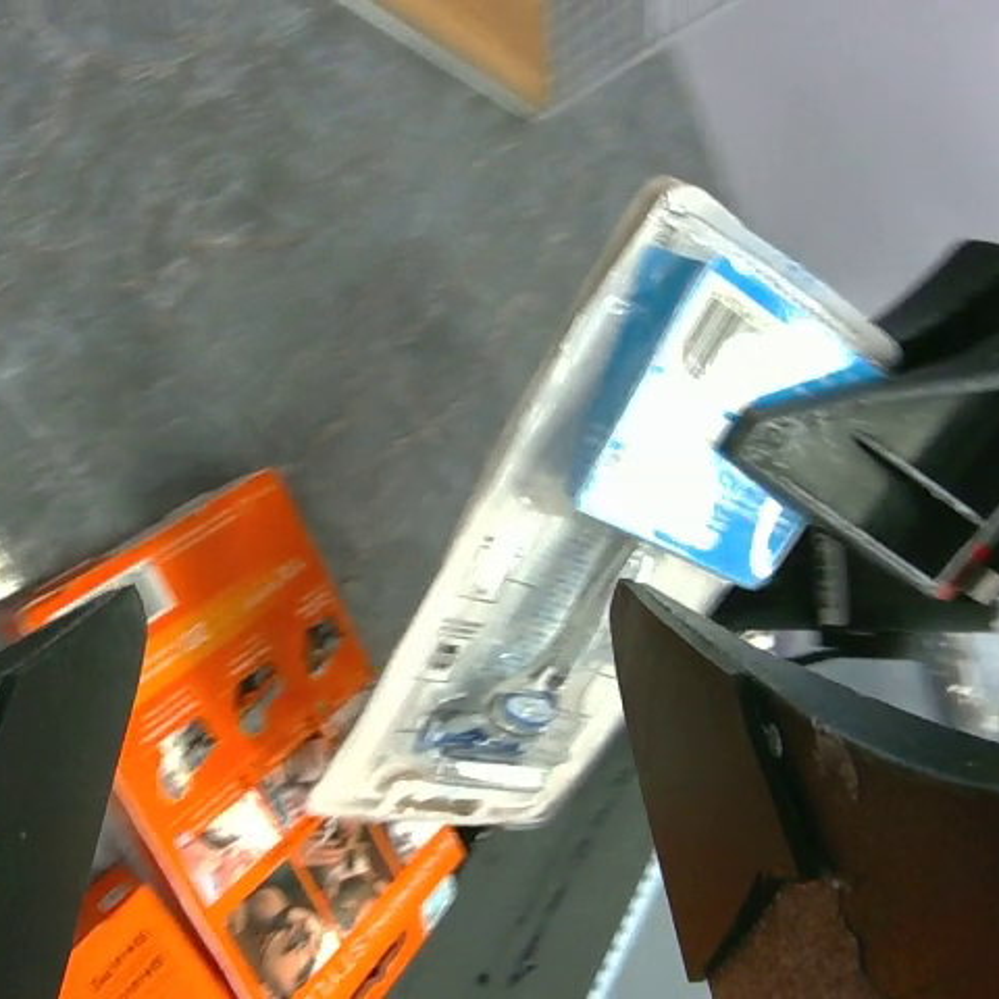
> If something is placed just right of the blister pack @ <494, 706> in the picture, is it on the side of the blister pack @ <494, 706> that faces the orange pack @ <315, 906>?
no
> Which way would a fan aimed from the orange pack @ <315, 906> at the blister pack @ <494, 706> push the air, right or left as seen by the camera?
right
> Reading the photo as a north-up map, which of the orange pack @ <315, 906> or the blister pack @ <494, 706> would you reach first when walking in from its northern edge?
the blister pack
